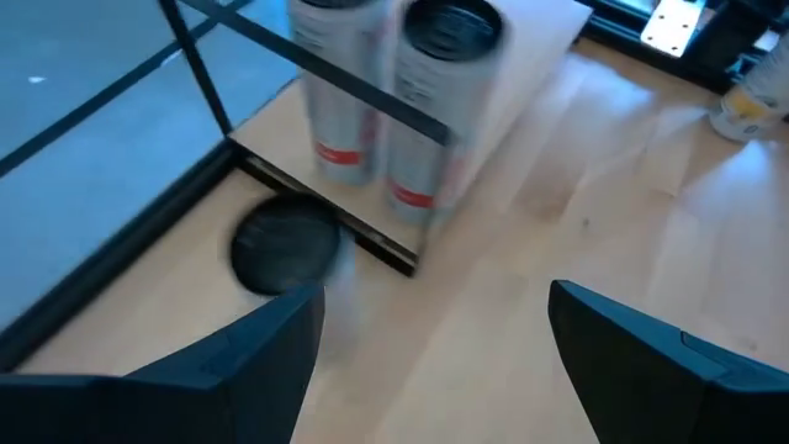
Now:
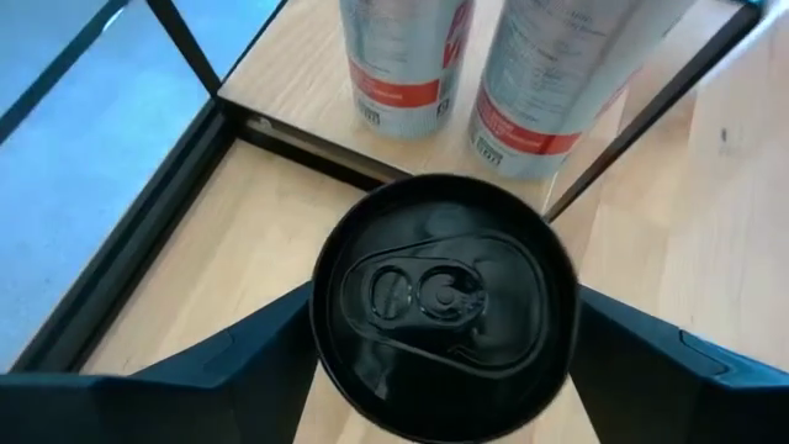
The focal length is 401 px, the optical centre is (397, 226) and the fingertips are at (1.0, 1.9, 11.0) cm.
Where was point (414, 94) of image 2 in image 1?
[344, 157]
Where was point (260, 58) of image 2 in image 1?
[264, 118]
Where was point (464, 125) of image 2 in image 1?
[382, 182]
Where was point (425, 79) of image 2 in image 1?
[350, 149]
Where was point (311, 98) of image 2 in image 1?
[290, 149]
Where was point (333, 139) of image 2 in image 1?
[297, 178]
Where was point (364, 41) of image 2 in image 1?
[315, 121]
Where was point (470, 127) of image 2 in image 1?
[385, 184]
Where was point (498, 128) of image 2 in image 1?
[393, 187]
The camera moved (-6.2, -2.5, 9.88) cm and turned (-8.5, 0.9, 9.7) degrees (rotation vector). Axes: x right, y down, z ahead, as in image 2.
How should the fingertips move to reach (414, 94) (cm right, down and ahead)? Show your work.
Match in image 1: (344, 157)
Lens distortion: small
Corrected for the turn = (344, 157) rotated by (8.5, -0.9, -9.7) degrees = (319, 105)
Parallax in x = 319 - 414 = -95 px
Pixels from centre = 319 - 397 = -78 px
Depth = (focal length * move right - pixels from centre * move ahead) / parallax = (401 * (-6.2) - (-78) * 9.88) / (-95) = (-2486.2 - (-770.64)) / (-95) = -1715.56 / (-95) = 18.1 cm
Right of the camera = (x - centre x) * depth / focal length = (414 - 397) * 18.1 / 401 = 0.8 cm
Down from the camera = (y - centre y) * depth / focal length = (94 - 226) * 18.1 / 401 = -6.0 cm
From the fingertips = (right, down, depth) - fingertips = (0.8, -6.0, 18.1) - (1.0, 1.9, 11.0) = (-0.2, -7.9, 7.1) cm
Would the fingertips close on that exact spot? no
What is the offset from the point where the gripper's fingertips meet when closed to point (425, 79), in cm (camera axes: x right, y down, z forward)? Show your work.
Match in image 1: (350, 149)
Lens distortion: small
Corrected for the turn = (350, 149) rotated by (8.5, -0.9, -9.7) degrees = (324, 95)
Parallax in x = 324 - 425 = -101 px
Pixels from centre = 324 - 397 = -73 px
Depth = (focal length * move right - pixels from centre * move ahead) / parallax = (401 * (-6.2) - (-73) * 9.88) / (-101) = (-2486.2 - (-721.24)) / (-101) = -1764.96 / (-101) = 17.5 cm
Right of the camera = (x - centre x) * depth / focal length = (425 - 397) * 17.5 / 401 = 1.2 cm
Down from the camera = (y - centre y) * depth / focal length = (79 - 226) * 17.5 / 401 = -6.4 cm
From the fingertips = (right, down, depth) - fingertips = (1.2, -6.4, 17.5) - (1.0, 1.9, 11.0) = (0.2, -8.3, 6.5) cm
Would the fingertips close on that exact spot? no
